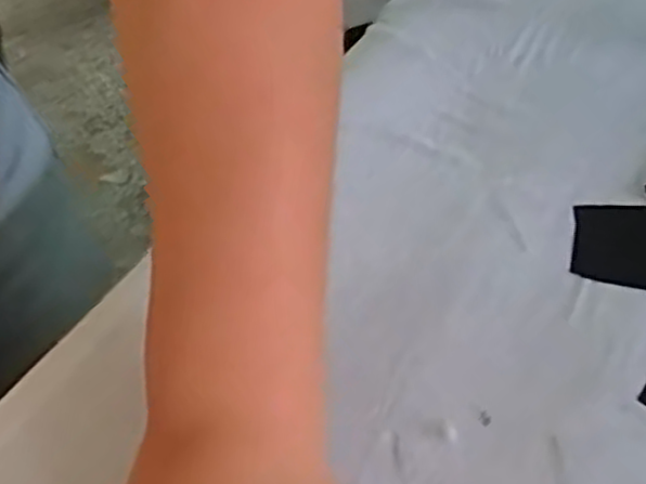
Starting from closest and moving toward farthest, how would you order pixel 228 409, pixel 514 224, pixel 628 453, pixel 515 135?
pixel 228 409 → pixel 628 453 → pixel 514 224 → pixel 515 135

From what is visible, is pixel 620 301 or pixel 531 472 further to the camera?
pixel 620 301

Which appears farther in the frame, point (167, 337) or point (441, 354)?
point (441, 354)

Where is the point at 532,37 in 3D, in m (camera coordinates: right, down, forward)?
(0.118, -0.116, 0.443)

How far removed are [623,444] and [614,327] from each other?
0.051 m

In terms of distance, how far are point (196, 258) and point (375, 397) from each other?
99 mm

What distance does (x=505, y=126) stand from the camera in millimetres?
407

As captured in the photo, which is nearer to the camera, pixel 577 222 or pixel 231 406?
pixel 231 406

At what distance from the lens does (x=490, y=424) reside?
30.9 cm

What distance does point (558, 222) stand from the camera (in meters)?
0.363

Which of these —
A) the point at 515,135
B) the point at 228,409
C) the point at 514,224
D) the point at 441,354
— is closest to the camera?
the point at 228,409

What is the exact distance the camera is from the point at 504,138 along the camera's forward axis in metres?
0.403

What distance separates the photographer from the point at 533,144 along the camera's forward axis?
1.306ft

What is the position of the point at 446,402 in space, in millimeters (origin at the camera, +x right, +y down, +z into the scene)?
(48, 62, 316)

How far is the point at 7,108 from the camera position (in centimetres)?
47.3

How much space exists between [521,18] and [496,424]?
250 millimetres

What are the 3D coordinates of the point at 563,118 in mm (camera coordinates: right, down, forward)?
(124, -64, 406)

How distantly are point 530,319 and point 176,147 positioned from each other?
0.520ft

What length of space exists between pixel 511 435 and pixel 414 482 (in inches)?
1.60

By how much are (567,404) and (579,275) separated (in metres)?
0.061

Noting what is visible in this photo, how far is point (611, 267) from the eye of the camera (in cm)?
34.1

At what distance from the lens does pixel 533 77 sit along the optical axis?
0.428 metres

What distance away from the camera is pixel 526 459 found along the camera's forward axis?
11.81 inches
